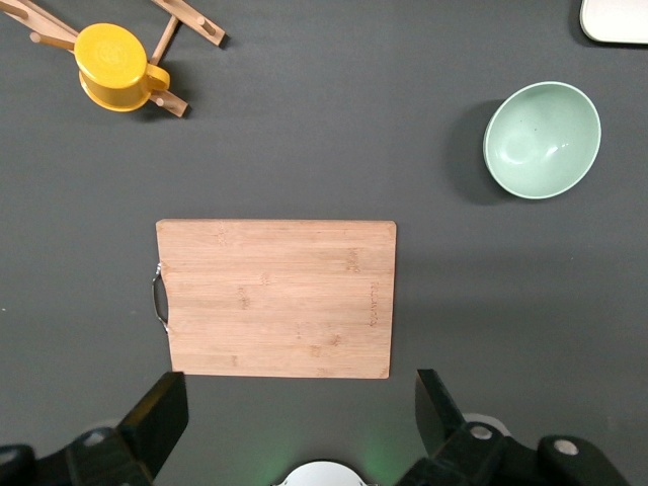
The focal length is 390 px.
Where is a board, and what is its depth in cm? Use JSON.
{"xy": [273, 298], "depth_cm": 56.2}
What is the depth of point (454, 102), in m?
0.50
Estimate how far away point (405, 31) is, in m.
0.48
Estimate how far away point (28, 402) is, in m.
0.63
